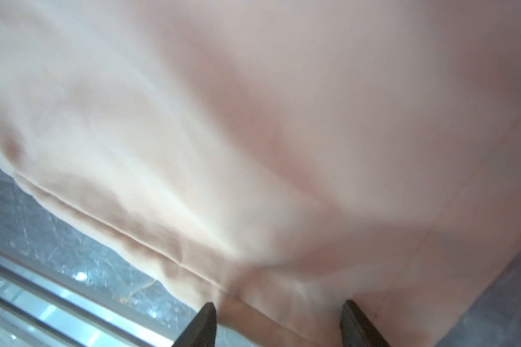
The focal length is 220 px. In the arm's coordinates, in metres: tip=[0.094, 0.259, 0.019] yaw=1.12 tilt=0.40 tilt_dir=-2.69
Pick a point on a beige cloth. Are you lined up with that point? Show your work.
Beige cloth: at (307, 154)
Going straight down, the gripper lands at: (278, 302)
Gap right in the image ~ 0.012 m
Gap up in the image ~ 0.063 m
Image right, in the arm's axes = (cos(yaw), sin(yaw)) = (cos(1.12), sin(1.12)) = (0.436, 0.900)
Image up, in the arm's axes = (-sin(yaw), cos(yaw)) = (-0.900, 0.436)
Move = gap right * image right + gap up * image up = 0.012 * (0.436, 0.900) + 0.063 * (-0.900, 0.436) = (-0.051, 0.038) m
Goal = tip + move = (0.094, 0.259) + (-0.051, 0.038) = (0.043, 0.297) m
Distance to move = sqrt((-0.051)**2 + 0.038**2) = 0.064 m
Lined up (within 0.02 m)? 0.064 >= 0.02, so no
